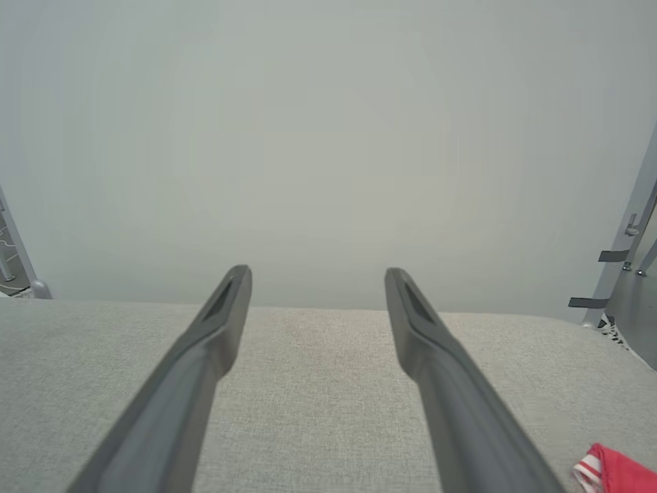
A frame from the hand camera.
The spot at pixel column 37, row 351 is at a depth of 33.1 centimetres.
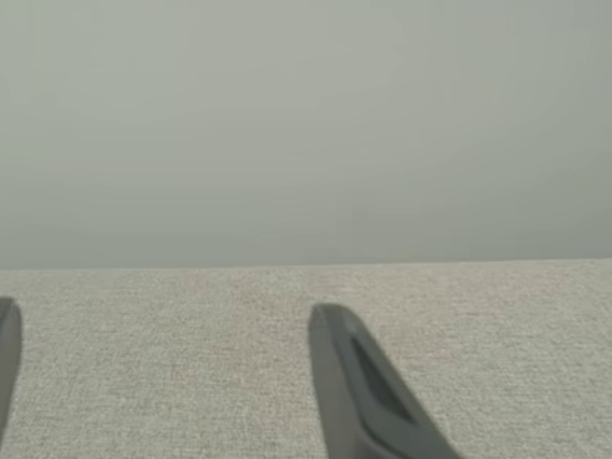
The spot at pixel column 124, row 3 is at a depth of 50.2 centimetres.
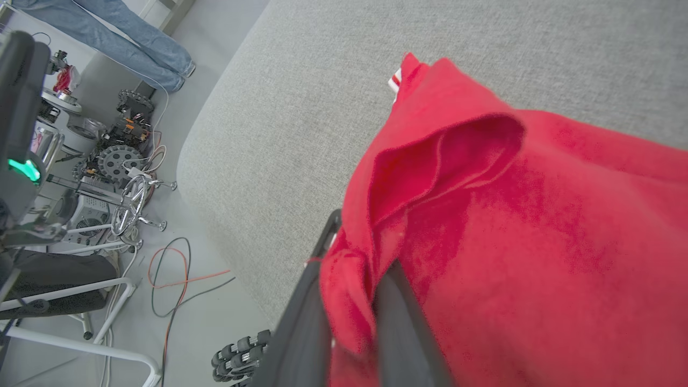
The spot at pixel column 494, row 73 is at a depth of 14.9 centimetres.
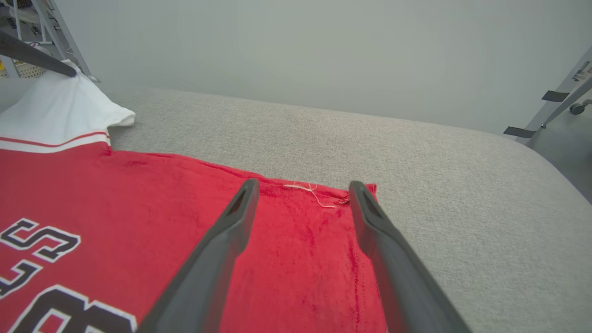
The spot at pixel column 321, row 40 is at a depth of 40.9 centimetres.
